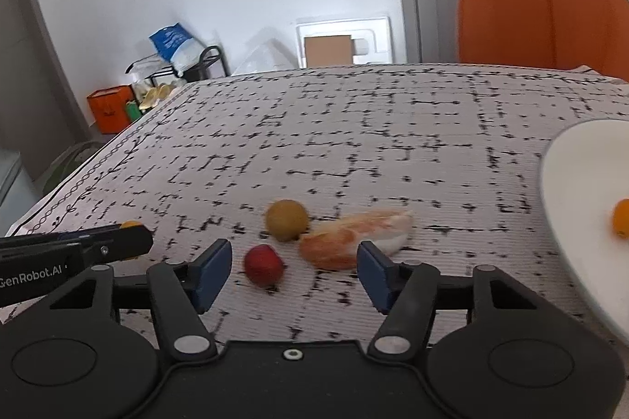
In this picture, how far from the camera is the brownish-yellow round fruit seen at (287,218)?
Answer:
20.8 cm
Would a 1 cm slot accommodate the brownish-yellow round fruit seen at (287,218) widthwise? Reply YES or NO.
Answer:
NO
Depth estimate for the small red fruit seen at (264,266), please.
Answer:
18.1 cm
